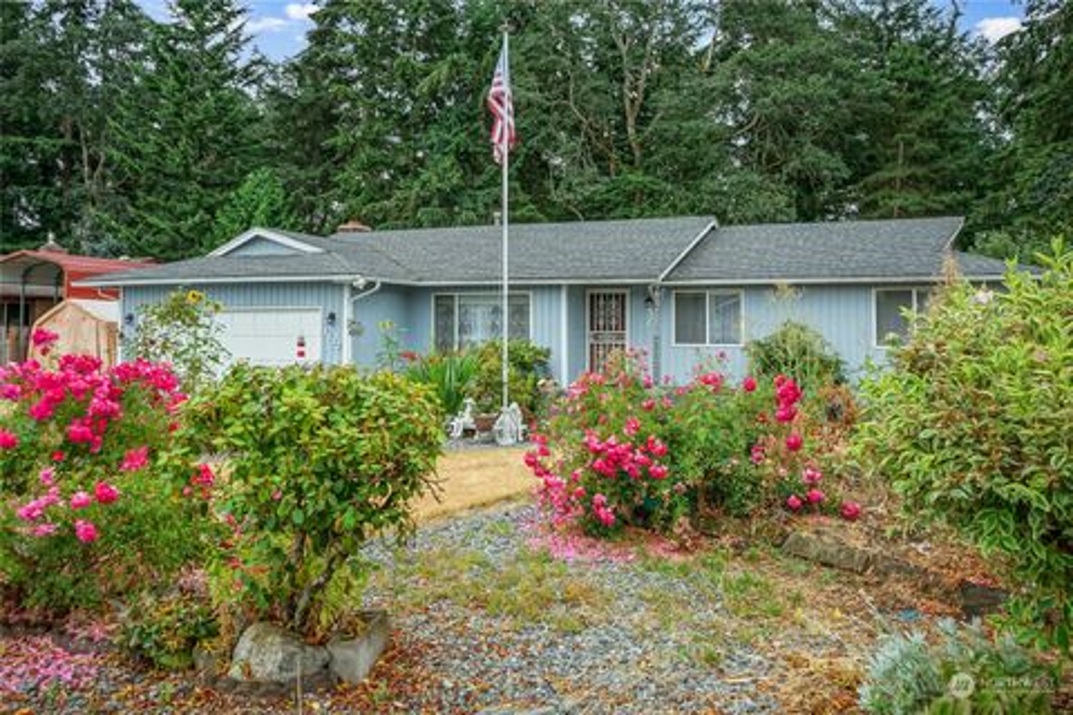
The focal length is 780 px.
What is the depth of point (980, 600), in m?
4.137
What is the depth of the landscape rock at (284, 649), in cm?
307.4
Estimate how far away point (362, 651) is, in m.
3.152
